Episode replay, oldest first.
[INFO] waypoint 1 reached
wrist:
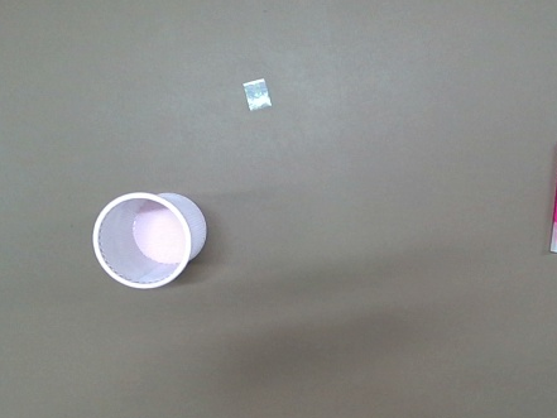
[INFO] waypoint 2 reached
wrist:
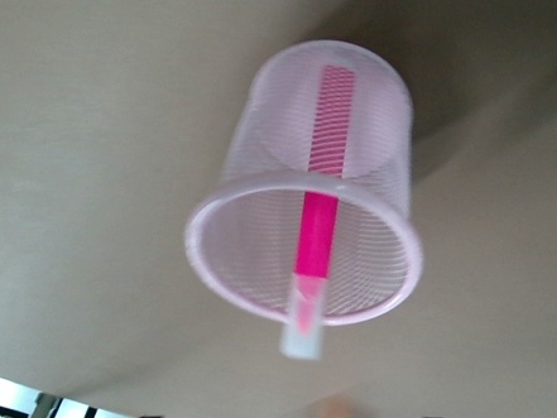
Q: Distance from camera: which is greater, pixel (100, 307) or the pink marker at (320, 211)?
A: pixel (100, 307)
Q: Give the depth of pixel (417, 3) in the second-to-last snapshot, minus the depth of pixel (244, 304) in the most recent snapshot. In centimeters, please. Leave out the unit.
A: 32.3
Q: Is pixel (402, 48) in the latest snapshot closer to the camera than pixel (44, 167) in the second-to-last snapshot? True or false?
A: True
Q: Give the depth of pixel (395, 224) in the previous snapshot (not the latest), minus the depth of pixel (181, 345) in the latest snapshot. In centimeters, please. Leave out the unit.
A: 7.4
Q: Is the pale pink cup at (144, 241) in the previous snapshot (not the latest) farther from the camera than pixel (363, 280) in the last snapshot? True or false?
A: True
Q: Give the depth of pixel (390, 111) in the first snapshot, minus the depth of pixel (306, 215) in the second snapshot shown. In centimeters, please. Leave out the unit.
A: 33.8
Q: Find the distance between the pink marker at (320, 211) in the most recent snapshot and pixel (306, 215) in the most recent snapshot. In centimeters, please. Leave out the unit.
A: 0.6
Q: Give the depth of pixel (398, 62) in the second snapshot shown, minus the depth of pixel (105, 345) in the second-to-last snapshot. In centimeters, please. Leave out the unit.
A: -35.1
